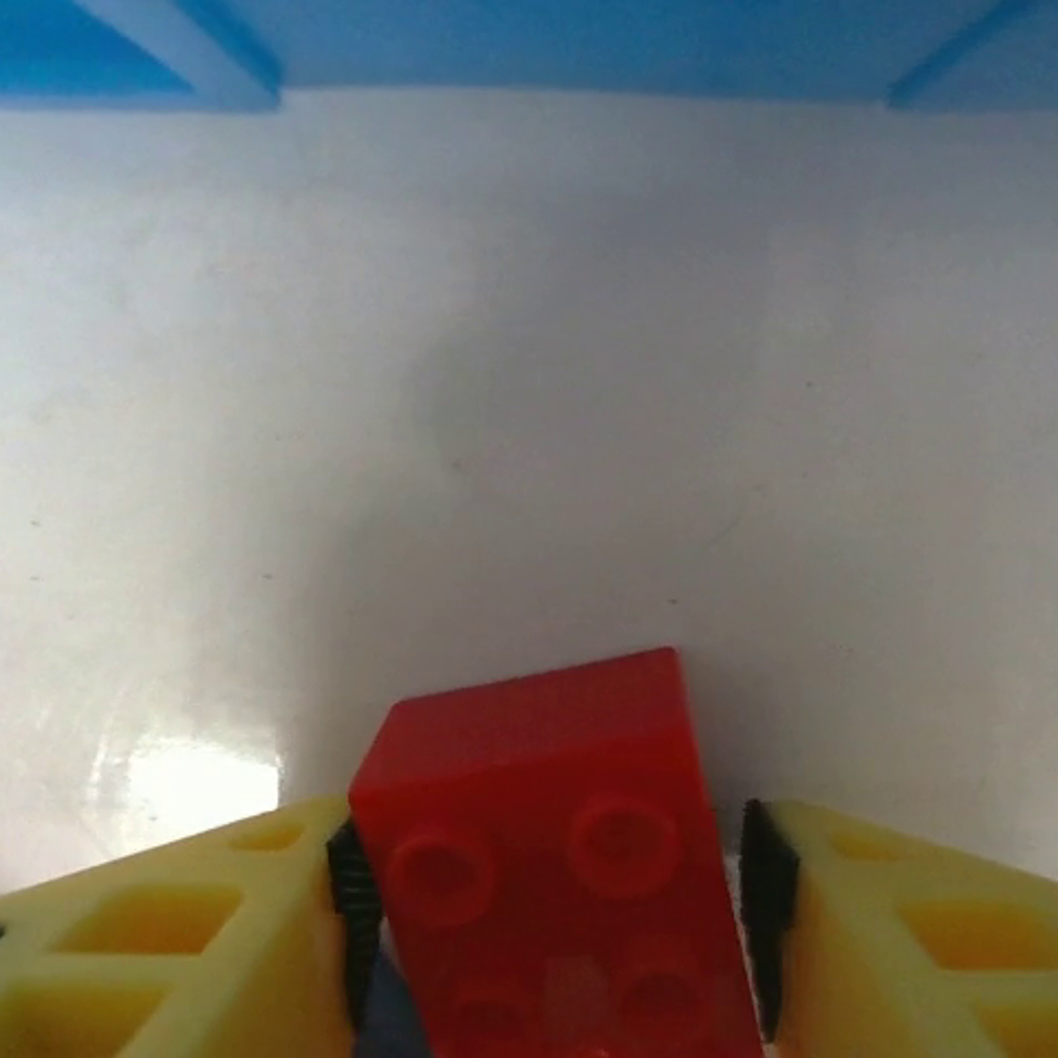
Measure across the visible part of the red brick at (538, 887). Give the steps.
Physical size ≈ 3.0 cm
Opposite edges: (386, 918), (719, 851)
Size in the image = √((719 − 386)² + (918 − 851)²) = 340 px
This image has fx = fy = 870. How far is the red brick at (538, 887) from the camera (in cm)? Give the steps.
Distance from the camera = focal length × physical size / size in the image = 870 × 3.0 / 340 = 7.7 cm
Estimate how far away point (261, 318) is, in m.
0.086
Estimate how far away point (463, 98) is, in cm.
8.0
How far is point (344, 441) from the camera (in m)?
0.088
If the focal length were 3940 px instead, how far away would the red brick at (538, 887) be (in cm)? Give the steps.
Distance from the camera = focal length × physical size / size in the image = 3940 × 3.0 / 340 = 34.8 cm
